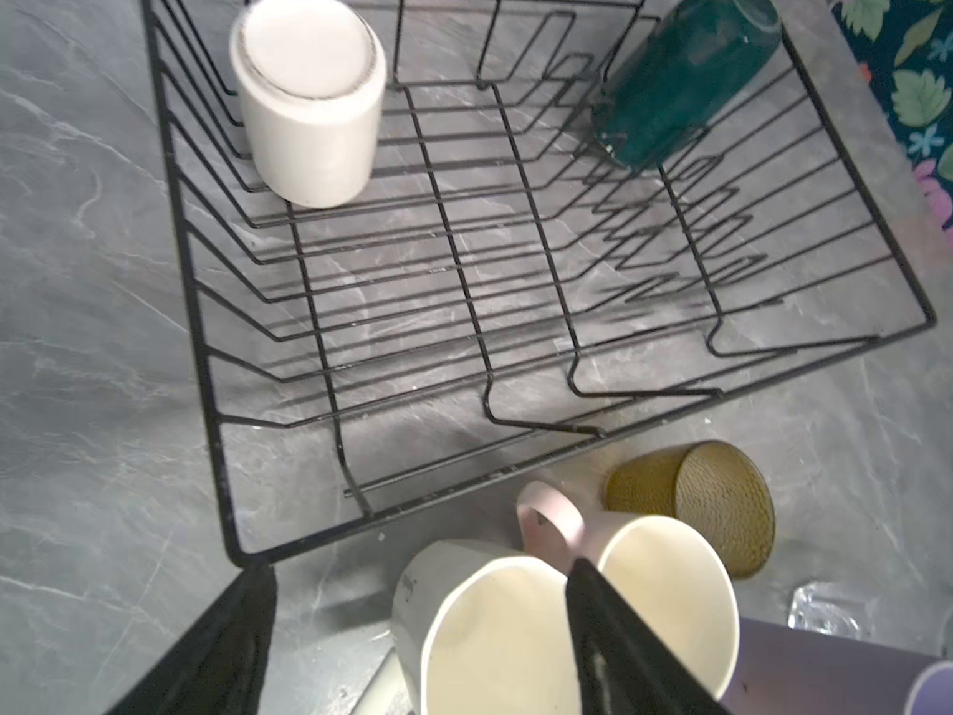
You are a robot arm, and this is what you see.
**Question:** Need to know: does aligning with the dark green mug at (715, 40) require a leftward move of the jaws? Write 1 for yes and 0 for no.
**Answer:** 0

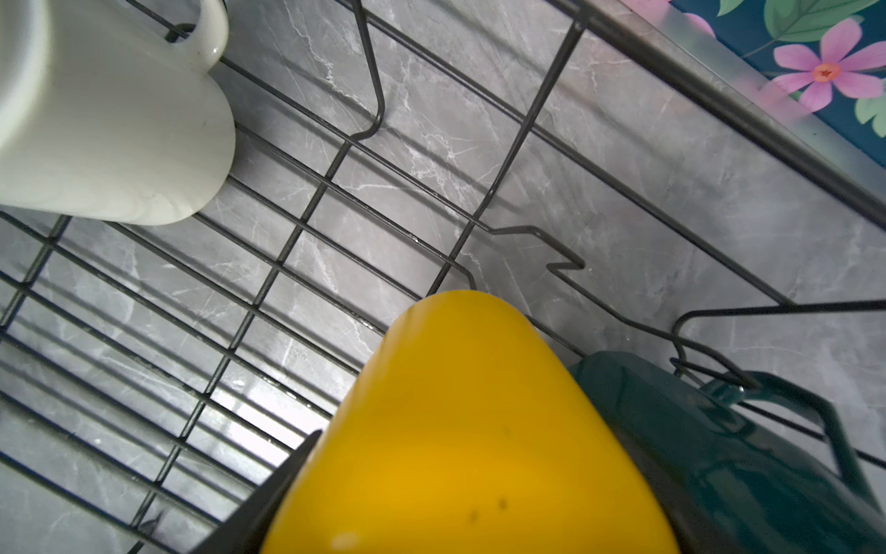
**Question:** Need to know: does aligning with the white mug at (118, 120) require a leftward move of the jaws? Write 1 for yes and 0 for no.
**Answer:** 1

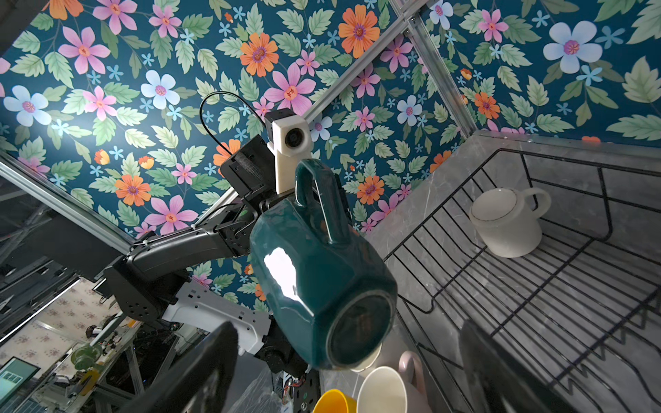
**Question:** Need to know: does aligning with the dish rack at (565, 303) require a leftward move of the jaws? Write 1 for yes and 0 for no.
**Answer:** 0

